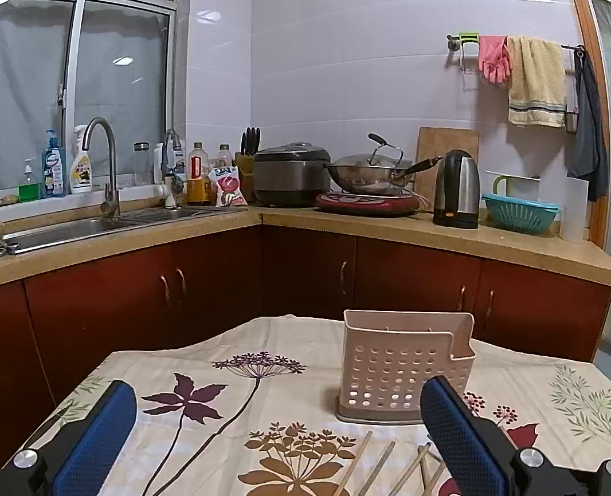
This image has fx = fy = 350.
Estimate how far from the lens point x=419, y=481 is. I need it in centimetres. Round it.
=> Approximately 33 cm
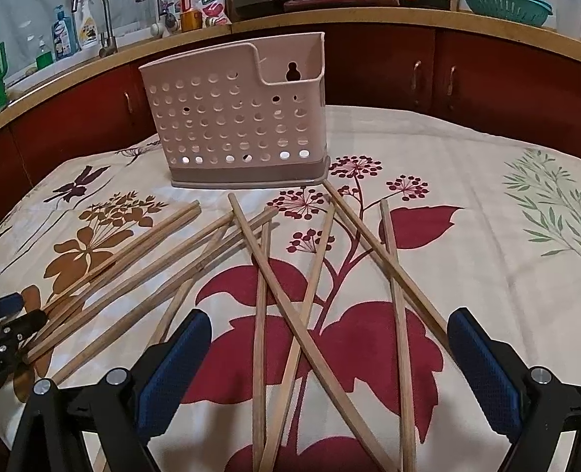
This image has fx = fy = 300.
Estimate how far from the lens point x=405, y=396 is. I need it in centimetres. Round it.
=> Approximately 13 cm
